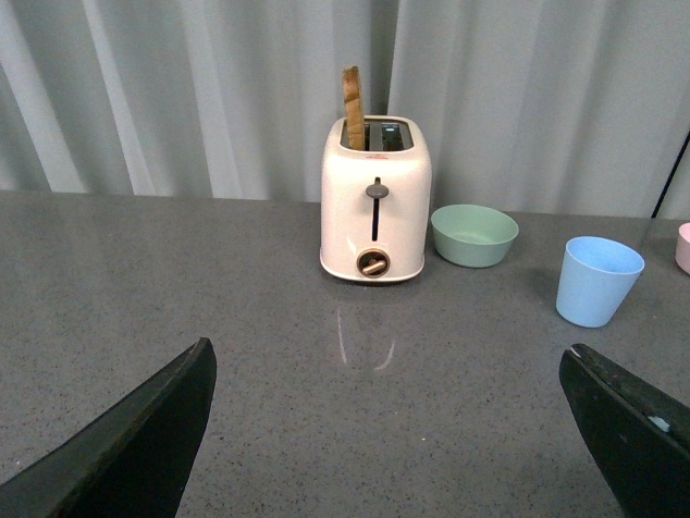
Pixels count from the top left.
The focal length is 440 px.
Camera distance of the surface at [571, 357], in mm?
96 mm.
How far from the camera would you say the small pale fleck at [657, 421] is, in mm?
72 mm.
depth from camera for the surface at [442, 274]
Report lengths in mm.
583 mm.
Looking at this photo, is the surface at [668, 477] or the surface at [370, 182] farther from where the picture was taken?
The surface at [370, 182].
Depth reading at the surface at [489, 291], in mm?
552 mm.
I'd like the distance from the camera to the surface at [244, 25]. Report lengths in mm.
633 mm.
